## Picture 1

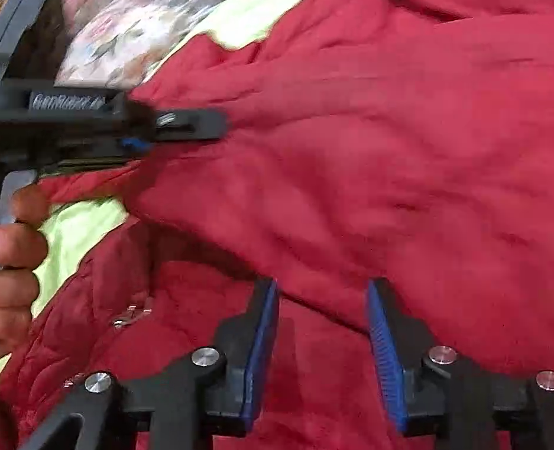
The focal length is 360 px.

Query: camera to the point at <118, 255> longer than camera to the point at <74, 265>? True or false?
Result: false
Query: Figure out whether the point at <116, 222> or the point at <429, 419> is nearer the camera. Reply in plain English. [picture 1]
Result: In the comparison between the point at <429, 419> and the point at <116, 222>, the closer to the camera is the point at <429, 419>.
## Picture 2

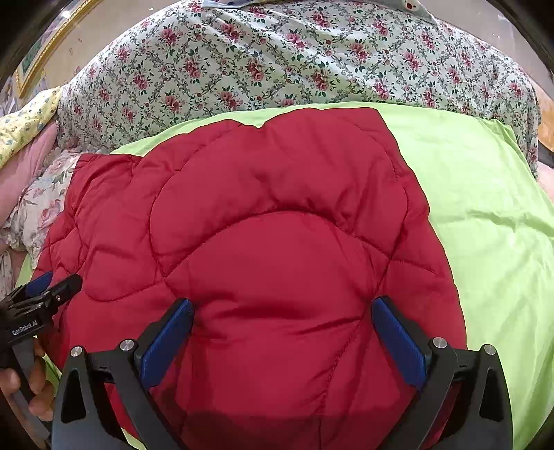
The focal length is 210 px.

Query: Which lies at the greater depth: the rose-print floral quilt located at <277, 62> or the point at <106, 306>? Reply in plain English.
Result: Depth comparison of the rose-print floral quilt located at <277, 62> and the point at <106, 306>: the farther is the rose-print floral quilt located at <277, 62>.
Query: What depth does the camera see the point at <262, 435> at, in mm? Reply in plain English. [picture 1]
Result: Looking through the camera, the point at <262, 435> is about 132 mm away.
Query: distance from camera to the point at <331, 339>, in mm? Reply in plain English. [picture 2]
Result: The photo places the point at <331, 339> at a depth of 95 mm.
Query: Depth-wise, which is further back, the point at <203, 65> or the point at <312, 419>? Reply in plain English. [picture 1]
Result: Checking the point at <203, 65> against the point at <312, 419>, the farther from the camera turns out to be the point at <203, 65>.
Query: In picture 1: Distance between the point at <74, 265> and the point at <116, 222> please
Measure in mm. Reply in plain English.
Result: The segment joining the point at <74, 265> and the point at <116, 222> has a length of 71 mm.
